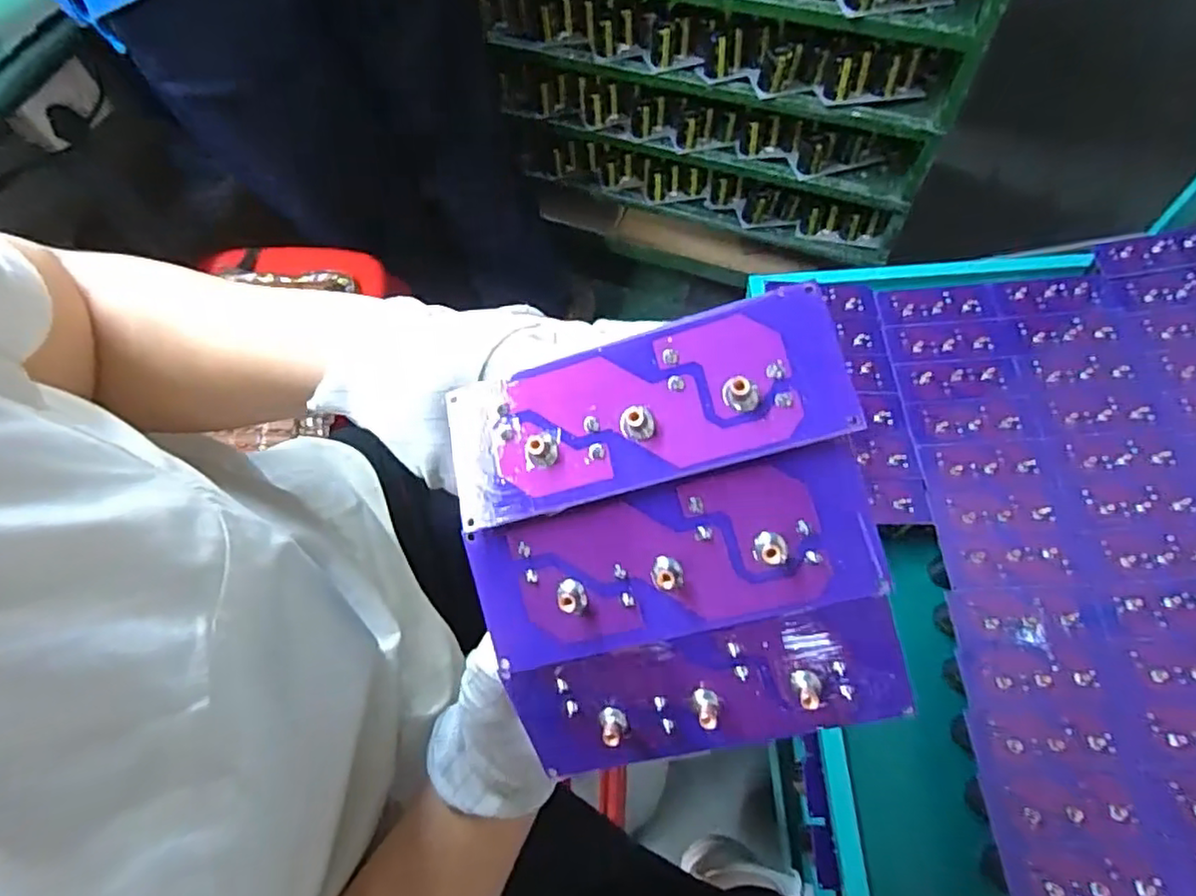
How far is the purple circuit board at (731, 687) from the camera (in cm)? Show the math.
Edge pixels: (523, 727), (903, 650)
Actual size: about 13.6 cm
Size in pixels = sqrt((903 - 523)^2 + (727 - 650)^2) = 388 px
Focal length: about 660 px
Depth = focal length * actual size / size in pixels = 660 * 13.6 / 388 = 23.1 cm
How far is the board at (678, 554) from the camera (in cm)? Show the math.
Edge pixels: (480, 600), (869, 514)
Actual size: about 13.6 cm
Size in pixels = sqrt((869 - 480)^2 + (600 - 514)^2) = 398 px
Depth = focal length * actual size / size in pixels = 660 * 13.6 / 398 = 22.6 cm
